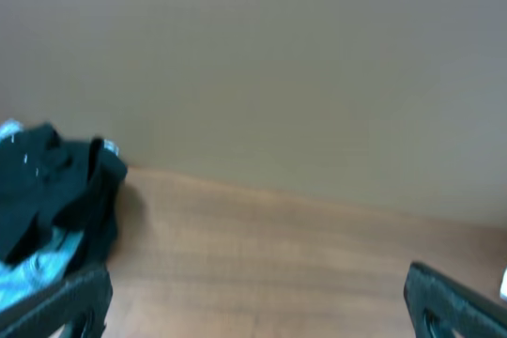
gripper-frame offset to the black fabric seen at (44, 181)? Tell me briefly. Move 287 millimetres left, 119 millimetres down and 281 millimetres forward.
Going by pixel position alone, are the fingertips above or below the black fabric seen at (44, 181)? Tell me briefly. The fingertips appear below the black fabric seen at (44, 181) in the picture.
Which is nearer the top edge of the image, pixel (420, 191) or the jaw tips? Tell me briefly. Pixel (420, 191) is nearer the top of the image than the jaw tips.
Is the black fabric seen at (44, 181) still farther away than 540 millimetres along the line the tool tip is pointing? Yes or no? No.
